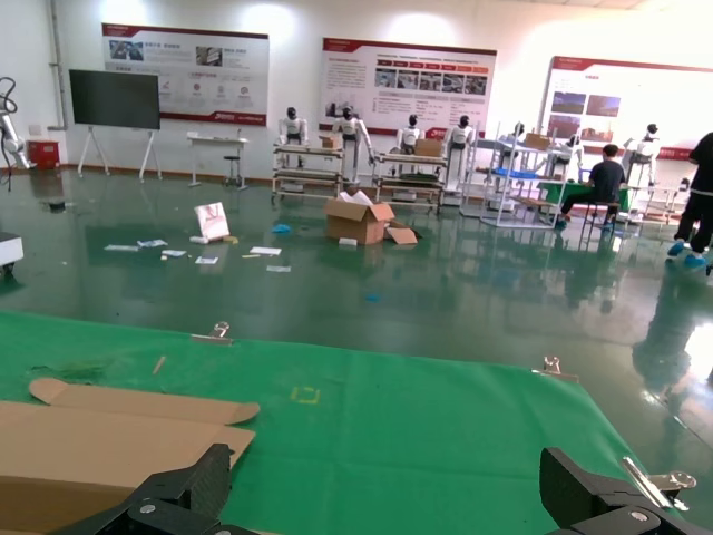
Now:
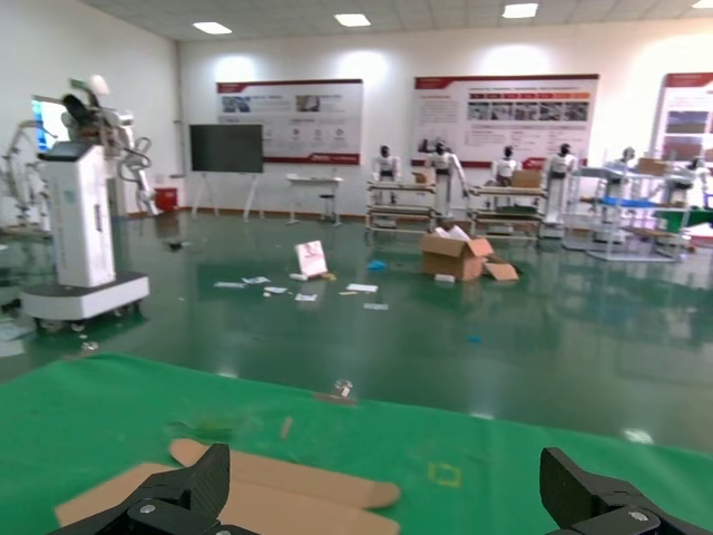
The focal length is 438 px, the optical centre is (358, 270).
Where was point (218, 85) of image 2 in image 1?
[104, 26]
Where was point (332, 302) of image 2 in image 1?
[234, 265]
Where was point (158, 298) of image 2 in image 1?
[36, 262]
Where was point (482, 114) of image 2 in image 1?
[389, 81]
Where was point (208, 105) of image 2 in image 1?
[93, 48]
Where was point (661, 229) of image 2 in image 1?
[543, 199]
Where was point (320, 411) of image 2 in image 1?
[195, 350]
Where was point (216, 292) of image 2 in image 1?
[107, 256]
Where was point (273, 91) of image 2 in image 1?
[169, 40]
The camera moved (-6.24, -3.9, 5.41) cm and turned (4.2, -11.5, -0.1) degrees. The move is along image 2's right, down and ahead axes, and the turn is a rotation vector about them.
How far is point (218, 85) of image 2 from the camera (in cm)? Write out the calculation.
In image 1: (104, 26)
Lens distortion: small
Without the rotation = (104, 26) rotated by (-4.2, 11.5, 0.1) degrees = (217, 85)
Disparity in x = 217 - 218 = -1 px, too small to triangulate
Depth by eye ~ 726.5 cm
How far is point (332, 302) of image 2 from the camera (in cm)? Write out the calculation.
In image 1: (234, 265)
Lens distortion: small
Without the rotation = (234, 265) rotated by (-4.2, 11.5, 0.1) degrees = (325, 297)
Disparity in x = 325 - 332 = -7 px, too small to triangulate
Depth by eye ~ 370.0 cm
